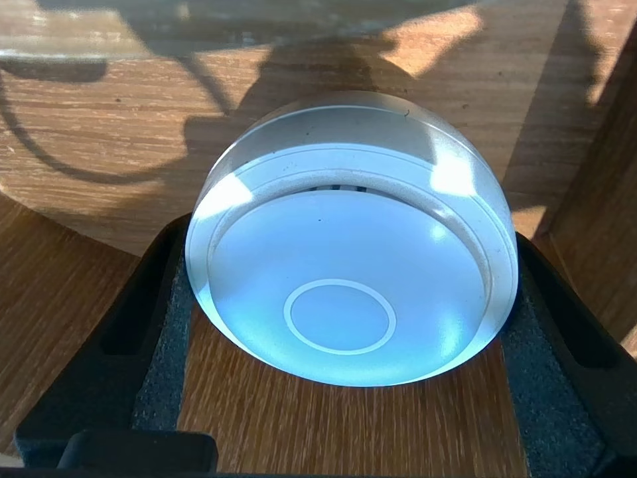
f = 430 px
Need depth of the spot at pixel (482, 140) from the camera.
=> 6.2 inches.
what is distance of the spot at pixel (421, 268) to the camera
=> 3.6 inches.
how far is the spot at pixel (367, 431) from the spot at pixel (557, 93) in real life
=> 5.3 inches.
How much distance separates the camera from the spot at pixel (91, 402)?
=> 2.7 inches.
I'd like to know the distance between the spot at pixel (91, 402) and the spot at pixel (421, 268).
=> 2.6 inches.
Say the depth of the spot at pixel (557, 93).
=> 5.7 inches.
Depth to the spot at pixel (407, 399), please.
=> 6.5 inches.
Tell me how far it is between the spot at pixel (407, 399) and the spot at pixel (274, 78).
=> 5.1 inches.
